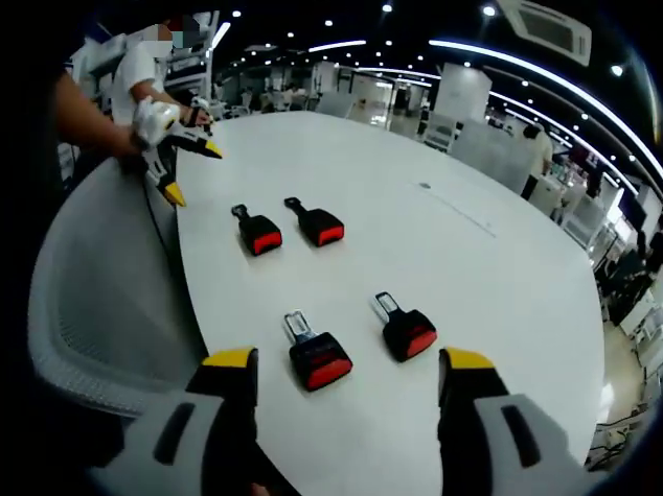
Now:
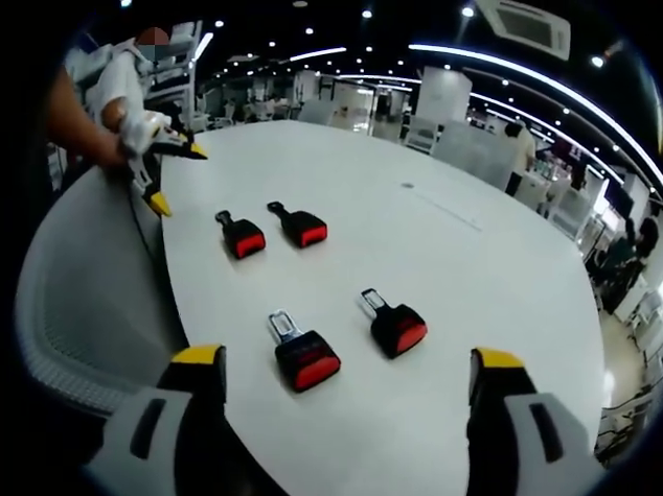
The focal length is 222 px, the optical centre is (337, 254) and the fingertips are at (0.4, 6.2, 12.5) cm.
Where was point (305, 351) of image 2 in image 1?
[319, 352]
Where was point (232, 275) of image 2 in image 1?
[248, 271]
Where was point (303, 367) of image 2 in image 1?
[316, 367]
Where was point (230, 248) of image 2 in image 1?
[246, 243]
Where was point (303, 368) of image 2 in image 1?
[316, 369]
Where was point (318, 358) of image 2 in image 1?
[331, 360]
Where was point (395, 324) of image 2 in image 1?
[407, 328]
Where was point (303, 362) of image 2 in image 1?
[317, 363]
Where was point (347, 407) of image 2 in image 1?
[355, 408]
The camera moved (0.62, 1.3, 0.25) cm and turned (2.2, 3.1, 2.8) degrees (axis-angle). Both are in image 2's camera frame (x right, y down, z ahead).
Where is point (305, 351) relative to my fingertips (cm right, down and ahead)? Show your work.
Same point in image 1: (319, 352)
Lens distortion: too large to triangulate
Estimated depth ≈ 18.5 cm
Right of the camera ≈ -2.8 cm
Down from the camera ≈ 8.8 cm
From the fingertips = (right, down, depth) − fingertips = (-2.8, 8.8, 18.5) − (0.4, 6.2, 12.5) = (-3.2, 2.6, 6.0) cm
Would closing now pinch that exact spot? no
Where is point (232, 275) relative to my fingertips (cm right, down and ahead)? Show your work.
Same point in image 1: (248, 271)
Lens distortion: small
Without the rotation = (248, 271) rotated by (-2.2, -3.1, -2.8) degrees = (235, 285)
Shift in y = 285 − 275 = 10 px
Pixels from centre = 285 − 254 = 31 px
Depth = (focal length × move down − pixels from centre × move ahead) ÷ shift = (222 × 1.3 − 31 × 0.25) ÷ 10 = (288.6 − 7.75) ÷ 10 = 280.85 ÷ 10 = 28.1 cm
Right of the camera ≈ -14.4 cm
Down from the camera ≈ 2.9 cm
From the fingertips = (right, down, depth) − fingertips = (-14.4, 2.9, 28.1) − (0.4, 6.2, 12.5) = (-14.8, -3.3, 15.6) cm
Would closing now pinch that exact spot? no
